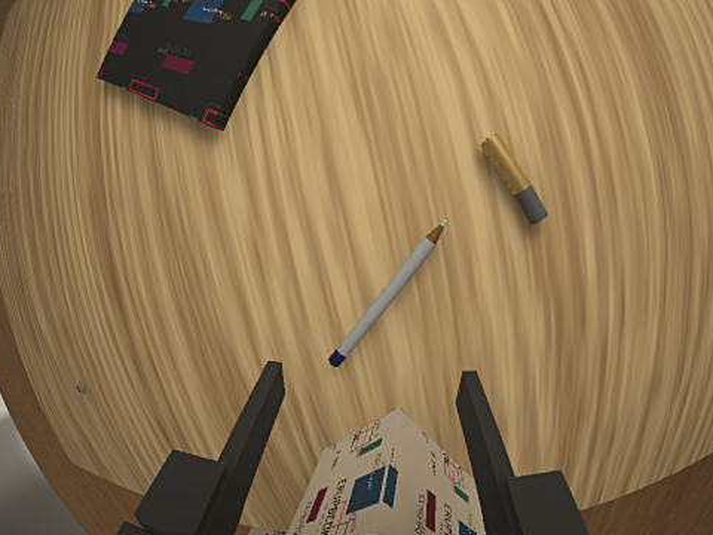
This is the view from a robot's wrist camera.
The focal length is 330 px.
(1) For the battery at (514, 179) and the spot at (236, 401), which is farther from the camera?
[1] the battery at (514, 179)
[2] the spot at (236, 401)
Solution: 2
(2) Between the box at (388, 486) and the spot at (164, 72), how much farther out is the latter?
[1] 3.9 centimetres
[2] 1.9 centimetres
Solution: 1
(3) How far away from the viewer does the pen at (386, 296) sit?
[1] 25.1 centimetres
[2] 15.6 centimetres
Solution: 2
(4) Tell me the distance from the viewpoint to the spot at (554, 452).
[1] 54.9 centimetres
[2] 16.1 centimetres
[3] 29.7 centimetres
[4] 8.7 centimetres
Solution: 2
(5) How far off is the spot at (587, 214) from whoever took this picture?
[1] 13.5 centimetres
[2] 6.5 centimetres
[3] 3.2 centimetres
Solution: 1
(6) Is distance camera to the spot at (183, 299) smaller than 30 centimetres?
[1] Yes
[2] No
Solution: 1
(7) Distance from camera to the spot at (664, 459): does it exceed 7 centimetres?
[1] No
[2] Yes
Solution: 2
